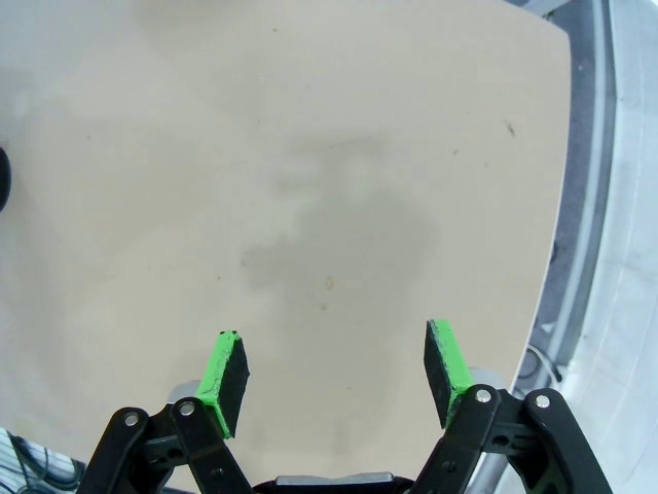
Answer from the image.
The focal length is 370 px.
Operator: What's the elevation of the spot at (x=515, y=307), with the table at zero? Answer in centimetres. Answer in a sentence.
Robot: Relative to the table, the height of the spot at (x=515, y=307) is 0.0 centimetres.
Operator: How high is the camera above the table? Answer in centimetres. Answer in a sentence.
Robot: The camera is 31.6 centimetres above the table.
